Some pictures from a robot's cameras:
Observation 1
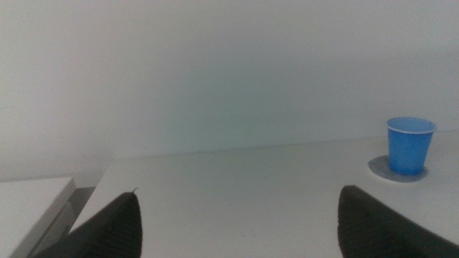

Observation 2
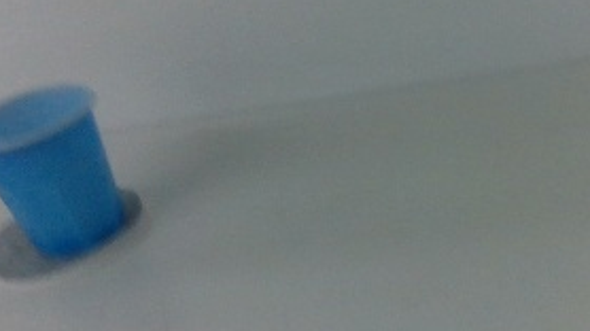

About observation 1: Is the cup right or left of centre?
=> right
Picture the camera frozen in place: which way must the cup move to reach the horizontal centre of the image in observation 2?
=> right
